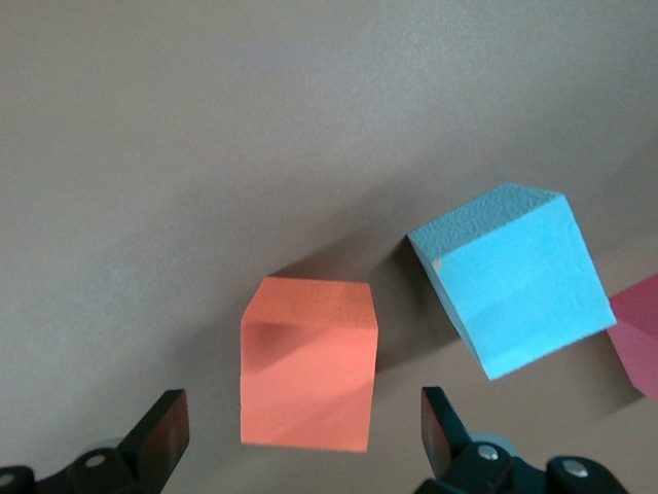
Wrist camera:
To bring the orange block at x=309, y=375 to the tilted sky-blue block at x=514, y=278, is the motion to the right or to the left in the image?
Right.
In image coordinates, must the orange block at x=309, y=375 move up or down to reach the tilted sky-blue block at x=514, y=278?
Up.
